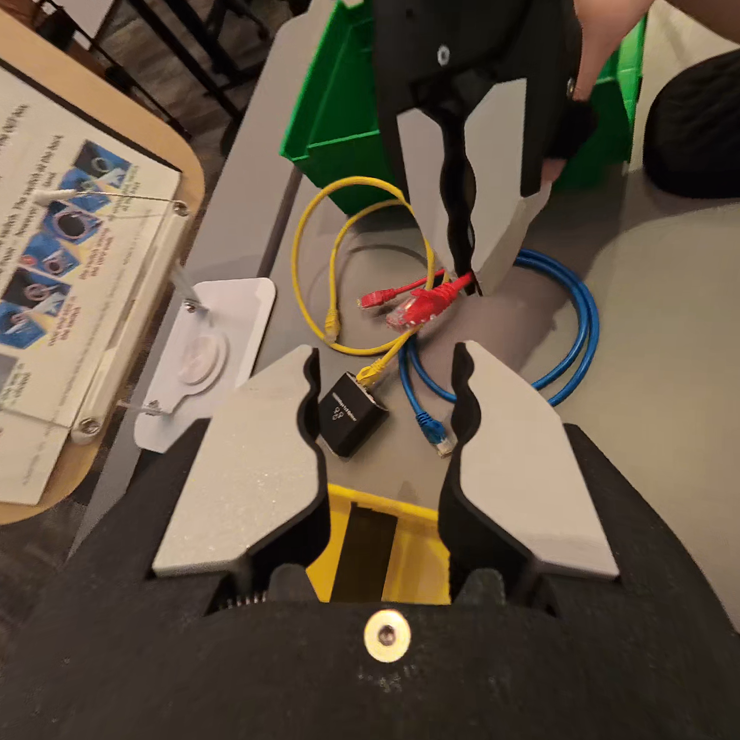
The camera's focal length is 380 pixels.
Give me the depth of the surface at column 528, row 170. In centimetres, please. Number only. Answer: 14.8
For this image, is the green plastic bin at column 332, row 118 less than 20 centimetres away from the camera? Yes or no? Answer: no
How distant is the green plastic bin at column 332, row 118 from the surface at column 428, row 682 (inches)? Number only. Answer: 19.2
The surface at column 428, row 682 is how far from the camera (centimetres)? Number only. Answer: 4.5
